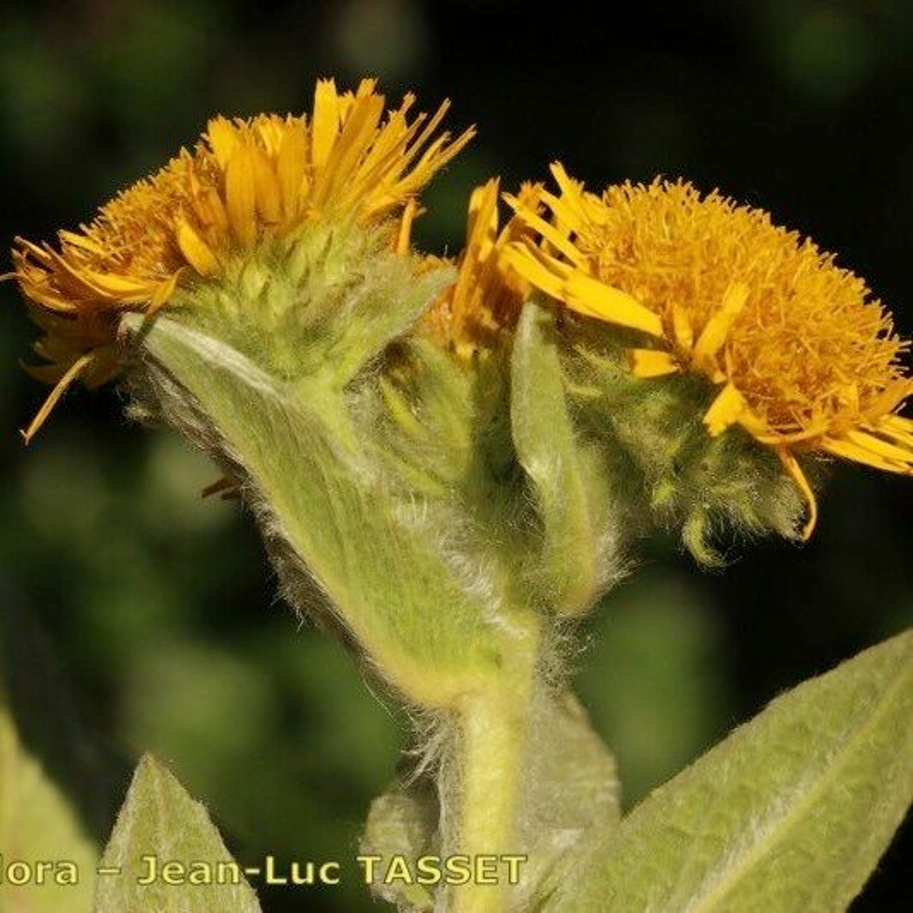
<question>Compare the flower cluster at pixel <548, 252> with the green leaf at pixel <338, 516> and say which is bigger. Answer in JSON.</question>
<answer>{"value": "flower cluster"}</answer>
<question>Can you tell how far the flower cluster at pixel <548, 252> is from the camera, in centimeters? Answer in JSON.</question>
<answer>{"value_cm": 19.4}</answer>
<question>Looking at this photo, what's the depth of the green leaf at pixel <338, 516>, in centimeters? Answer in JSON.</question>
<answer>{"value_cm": 18.9}</answer>
